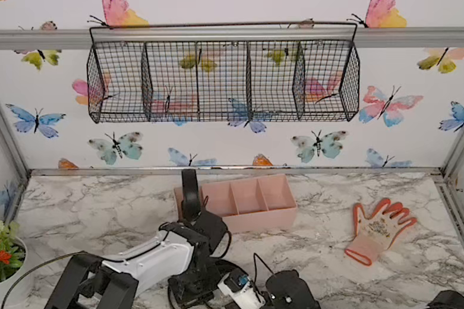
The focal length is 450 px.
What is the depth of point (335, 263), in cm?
104.9
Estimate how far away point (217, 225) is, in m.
0.836
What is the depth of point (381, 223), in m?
1.096
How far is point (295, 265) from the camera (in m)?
1.045
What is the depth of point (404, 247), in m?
1.078
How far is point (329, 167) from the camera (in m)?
1.284
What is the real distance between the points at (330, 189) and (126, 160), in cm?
56.8
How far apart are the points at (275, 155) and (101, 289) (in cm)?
79.3
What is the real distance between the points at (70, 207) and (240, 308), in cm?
57.6
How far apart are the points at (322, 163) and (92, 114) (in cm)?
65.4
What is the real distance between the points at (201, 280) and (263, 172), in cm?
51.3
